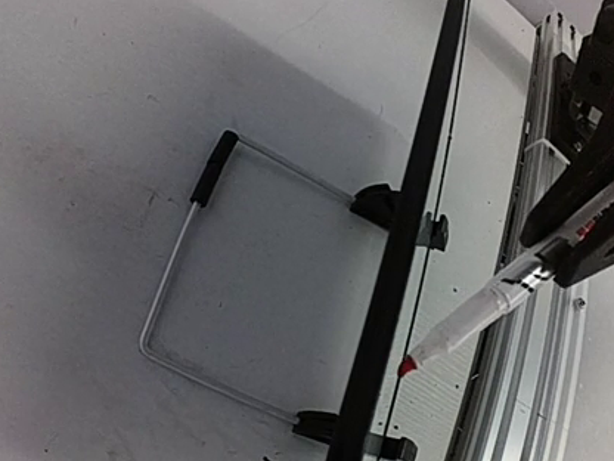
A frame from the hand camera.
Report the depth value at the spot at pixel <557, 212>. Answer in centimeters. The depth is 12.6 cm.
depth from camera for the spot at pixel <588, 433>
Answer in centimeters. The depth is 37.1 cm.
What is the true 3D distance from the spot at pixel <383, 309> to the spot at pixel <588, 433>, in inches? Estimated: 15.9 in.
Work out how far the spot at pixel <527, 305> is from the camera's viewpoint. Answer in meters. Approximately 0.385 m.
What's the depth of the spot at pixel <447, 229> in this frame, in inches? Roughly 15.2 in from the viewpoint.
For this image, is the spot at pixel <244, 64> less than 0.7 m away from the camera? yes
